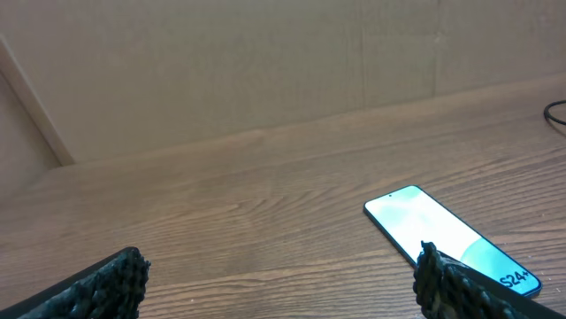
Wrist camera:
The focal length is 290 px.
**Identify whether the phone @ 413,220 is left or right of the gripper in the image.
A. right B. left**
A

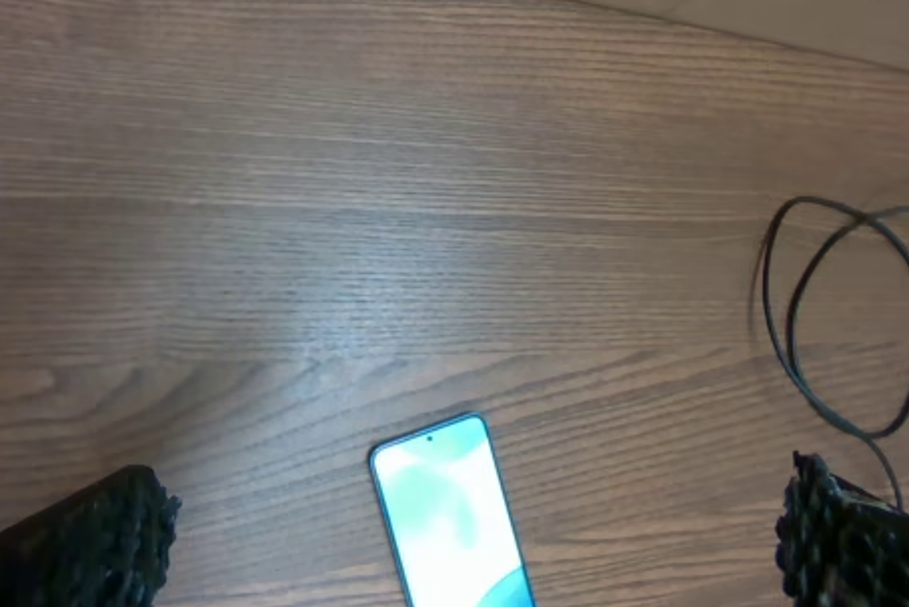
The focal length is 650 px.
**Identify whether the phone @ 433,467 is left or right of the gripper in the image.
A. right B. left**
B

